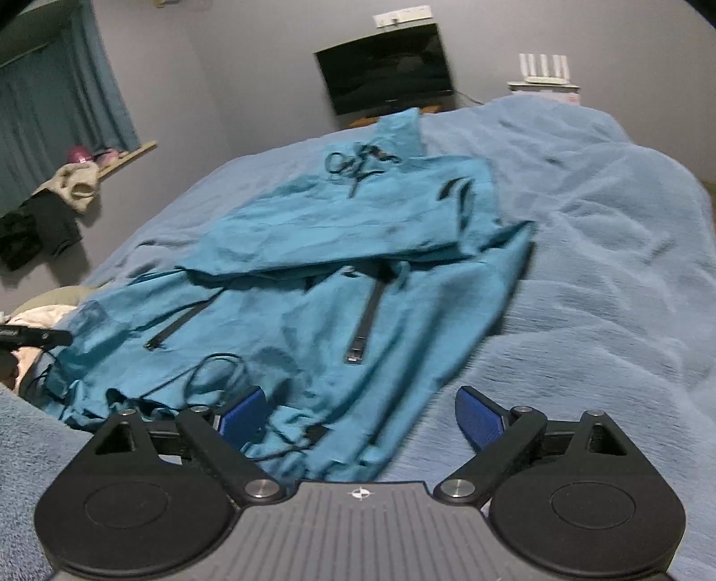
Checking: how far is the point at (202, 77) from my camera right now? Answer in a sentence.
=> It's about 202.7 cm away.
Please report the distance between the lens and the point at (644, 316). Answer in a sentence.
=> That's 16.9 cm.
Compute the depth of the point at (252, 134) in camera coordinates. Tell me briefly.
=> Roughly 232.8 cm from the viewpoint.
How far do you reckon the point at (617, 308) is from the point at (252, 134)? Tell me briefly.
=> Approximately 278.9 cm.
